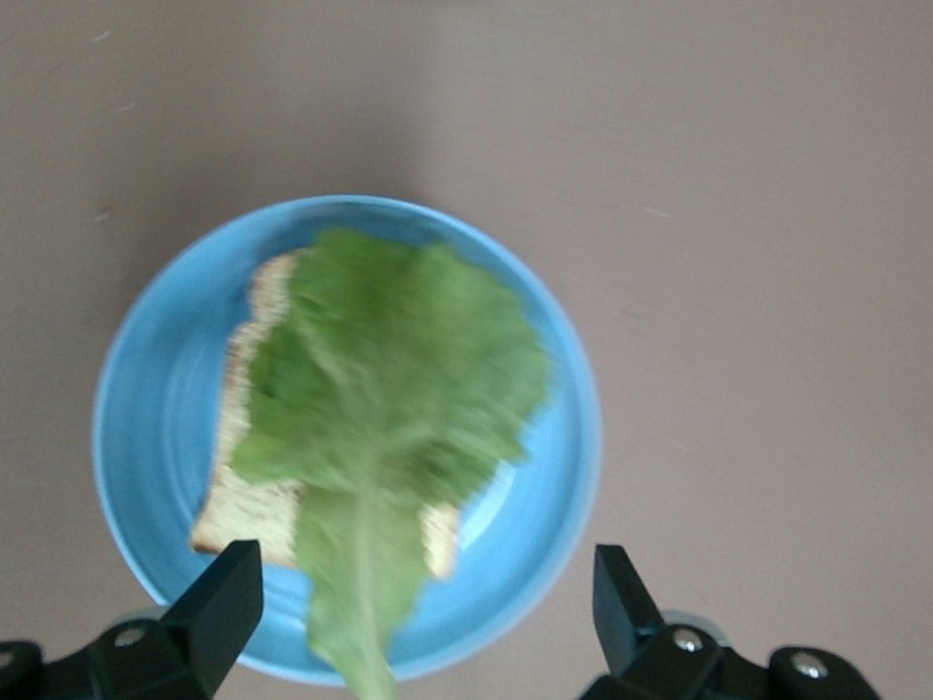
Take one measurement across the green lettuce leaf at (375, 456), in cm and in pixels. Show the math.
True span: about 9.1 cm
Edges: (251, 391), (460, 502)
Span in the image = sqrt((460 - 251)^2 + (502 - 391)^2) = 237 px
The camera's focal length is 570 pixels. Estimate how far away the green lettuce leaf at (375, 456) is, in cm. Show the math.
Depth = focal length * true span / span in the image = 570 * 9.1 / 237 = 21.9 cm
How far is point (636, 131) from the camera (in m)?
0.252
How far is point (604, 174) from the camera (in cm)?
25.1
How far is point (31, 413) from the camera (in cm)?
23.2
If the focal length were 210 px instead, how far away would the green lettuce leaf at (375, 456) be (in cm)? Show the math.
Depth = focal length * true span / span in the image = 210 * 9.1 / 237 = 8.1 cm
